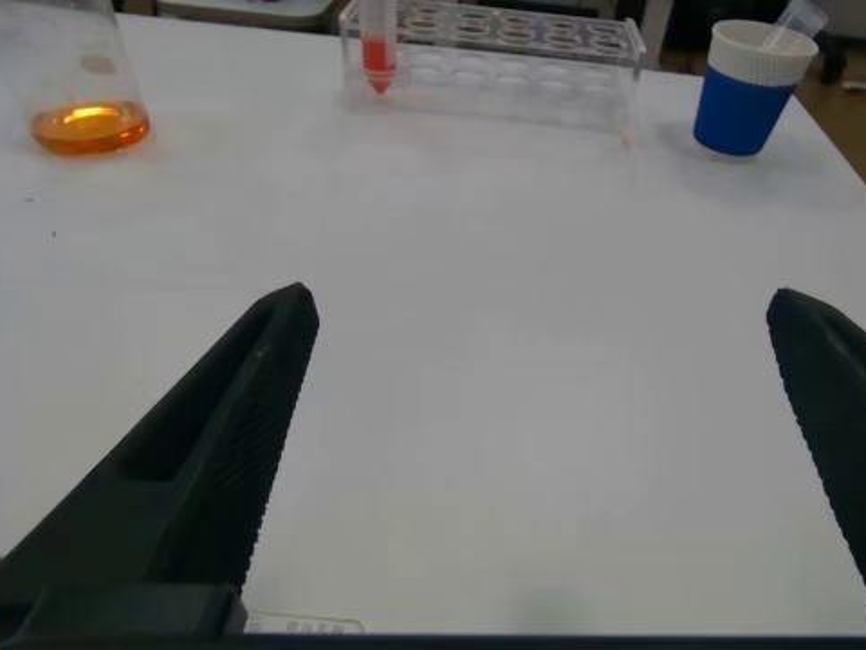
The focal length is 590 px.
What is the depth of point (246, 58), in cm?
55.9
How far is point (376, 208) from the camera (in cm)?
39.6
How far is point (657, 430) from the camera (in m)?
0.28
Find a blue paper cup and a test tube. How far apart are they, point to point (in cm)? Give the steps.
Blue paper cup: pixel (753, 74), depth ≈ 43.1 cm
Test tube: pixel (377, 38), depth ≈ 45.8 cm
Gap across the image ≈ 28.6 cm
Depth gap = 45.8 - 43.1 = 2.7 cm
Straight-line distance = √(gap across the image² + depth gap²) = √(28.6² + 2.7²) = 28.7 cm
